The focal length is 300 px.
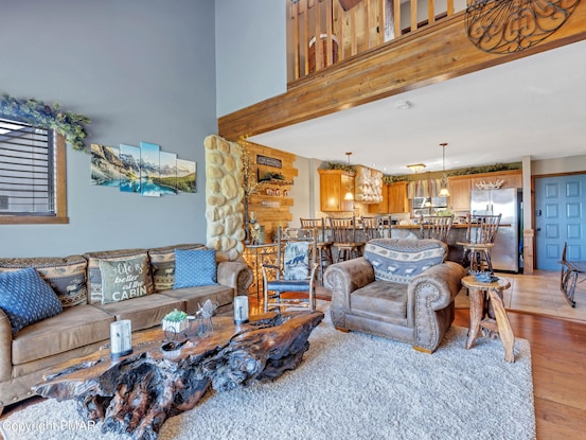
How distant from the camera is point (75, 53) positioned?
3.01 metres

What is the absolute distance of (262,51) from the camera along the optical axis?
3832 millimetres

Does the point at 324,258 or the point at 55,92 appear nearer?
the point at 55,92

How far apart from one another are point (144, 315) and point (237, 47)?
3503mm

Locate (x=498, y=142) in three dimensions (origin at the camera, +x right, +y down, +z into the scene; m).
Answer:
(3.54, -1.33, 5.12)

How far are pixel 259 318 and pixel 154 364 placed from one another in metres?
0.77

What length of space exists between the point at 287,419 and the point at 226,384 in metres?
0.40

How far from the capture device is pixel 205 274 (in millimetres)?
3332

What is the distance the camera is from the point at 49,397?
4.62 feet

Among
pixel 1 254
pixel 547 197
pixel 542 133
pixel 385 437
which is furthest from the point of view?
pixel 547 197

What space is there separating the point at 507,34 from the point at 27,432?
155 inches

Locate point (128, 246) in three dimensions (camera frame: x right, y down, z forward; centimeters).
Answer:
(-182, 30, 339)

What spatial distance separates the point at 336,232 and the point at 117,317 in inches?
125

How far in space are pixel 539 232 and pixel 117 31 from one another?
8242mm

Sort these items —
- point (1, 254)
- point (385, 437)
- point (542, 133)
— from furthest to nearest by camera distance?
point (542, 133), point (1, 254), point (385, 437)

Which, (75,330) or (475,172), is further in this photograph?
(475,172)

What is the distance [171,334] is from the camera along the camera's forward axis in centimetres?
190

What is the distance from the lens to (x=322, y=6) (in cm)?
482

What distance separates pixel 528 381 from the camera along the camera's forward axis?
199cm

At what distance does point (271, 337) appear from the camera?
6.21ft

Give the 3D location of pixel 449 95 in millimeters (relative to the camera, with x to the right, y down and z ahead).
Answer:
(1712, -1350, 3256)

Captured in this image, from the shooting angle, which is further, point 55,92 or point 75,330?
point 55,92

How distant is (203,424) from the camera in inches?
65.7
